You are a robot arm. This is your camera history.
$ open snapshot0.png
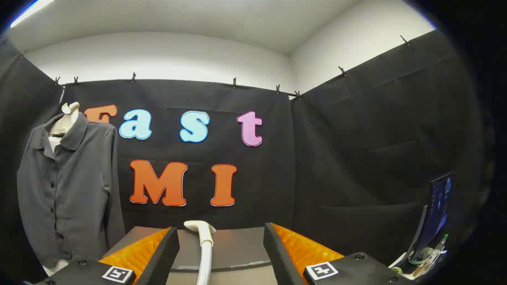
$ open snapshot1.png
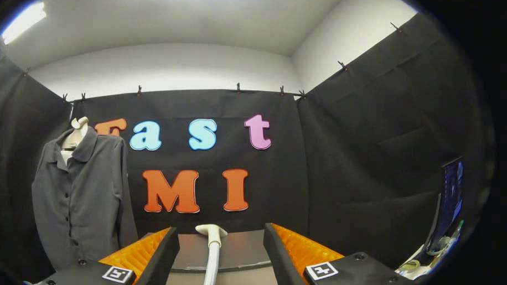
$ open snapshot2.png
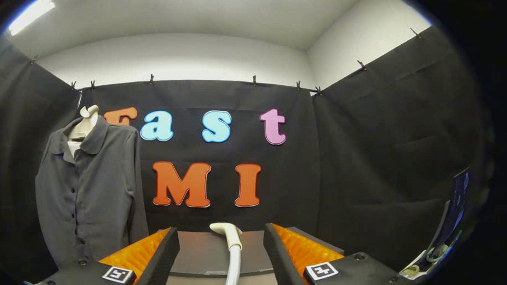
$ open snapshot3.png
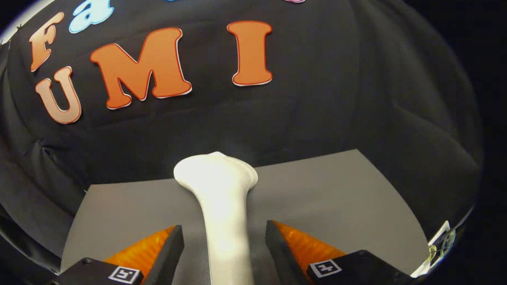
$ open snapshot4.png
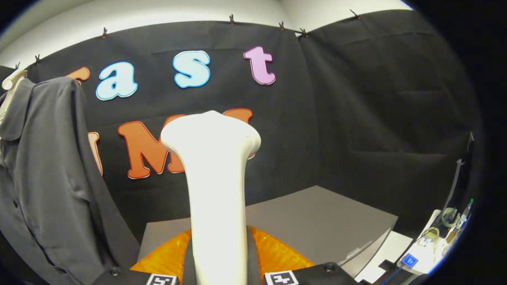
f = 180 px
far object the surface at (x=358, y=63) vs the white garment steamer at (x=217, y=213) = the surface at (x=358, y=63)
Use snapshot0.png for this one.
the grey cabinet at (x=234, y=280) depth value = 30cm
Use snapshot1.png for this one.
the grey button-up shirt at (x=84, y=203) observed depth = 37cm
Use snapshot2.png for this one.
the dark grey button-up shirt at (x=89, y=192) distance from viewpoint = 37cm
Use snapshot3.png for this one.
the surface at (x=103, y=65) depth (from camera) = 48cm
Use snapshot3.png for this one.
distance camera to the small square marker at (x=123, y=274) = 5cm
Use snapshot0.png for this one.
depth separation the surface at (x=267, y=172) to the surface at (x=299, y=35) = 75cm
